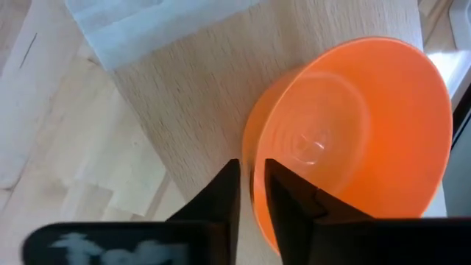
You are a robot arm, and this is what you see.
| the orange bowl @ [350, 118] offset from gripper (L/R) | right: 6 centimetres |
| axial distance tip to the orange bowl @ [350, 118] | 5 centimetres |
| Gripper-view vertical move to the orange bowl @ [350, 118] | up |
